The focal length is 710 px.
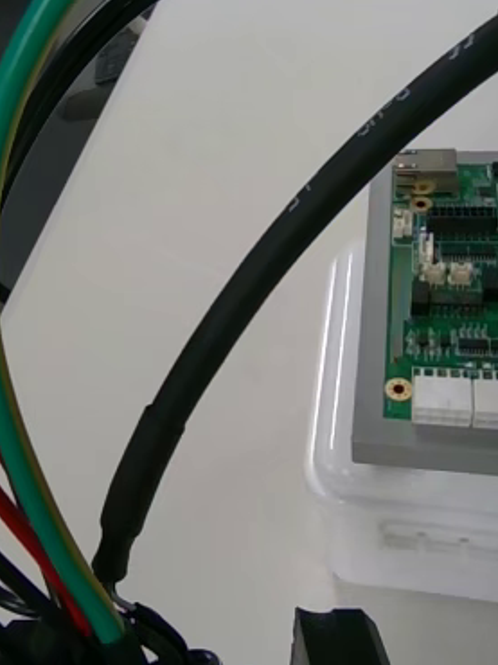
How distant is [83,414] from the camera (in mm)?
441

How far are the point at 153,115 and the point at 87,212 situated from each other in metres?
0.139

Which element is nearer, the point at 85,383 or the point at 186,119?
the point at 85,383

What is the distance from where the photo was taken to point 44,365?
0.471 m

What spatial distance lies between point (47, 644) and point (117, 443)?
0.339 metres

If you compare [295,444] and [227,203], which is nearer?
[295,444]

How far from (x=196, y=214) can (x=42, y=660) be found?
48.3 cm

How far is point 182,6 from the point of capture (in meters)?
0.801

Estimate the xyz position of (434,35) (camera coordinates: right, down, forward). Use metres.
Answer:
(0.176, -0.285, 0.677)

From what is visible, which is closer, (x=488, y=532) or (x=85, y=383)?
(x=488, y=532)

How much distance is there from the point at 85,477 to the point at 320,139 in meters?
0.343

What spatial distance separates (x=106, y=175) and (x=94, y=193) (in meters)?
0.025

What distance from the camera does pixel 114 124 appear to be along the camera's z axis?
65.4 centimetres

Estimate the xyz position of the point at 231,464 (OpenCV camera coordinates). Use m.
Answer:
(-0.011, 0.075, 0.405)

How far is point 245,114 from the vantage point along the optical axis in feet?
2.074

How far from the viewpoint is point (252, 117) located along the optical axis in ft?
2.060

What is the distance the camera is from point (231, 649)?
33.9 centimetres

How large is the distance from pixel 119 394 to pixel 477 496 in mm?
249

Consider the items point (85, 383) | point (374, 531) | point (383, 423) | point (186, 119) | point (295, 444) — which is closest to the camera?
point (383, 423)

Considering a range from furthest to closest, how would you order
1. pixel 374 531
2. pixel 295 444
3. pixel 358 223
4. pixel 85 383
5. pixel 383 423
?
pixel 358 223 → pixel 85 383 → pixel 295 444 → pixel 374 531 → pixel 383 423

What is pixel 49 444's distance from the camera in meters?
0.430

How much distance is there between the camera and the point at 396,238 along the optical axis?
0.300 metres

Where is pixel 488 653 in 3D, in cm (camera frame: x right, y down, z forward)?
(10.6, 14.4, 32.3)
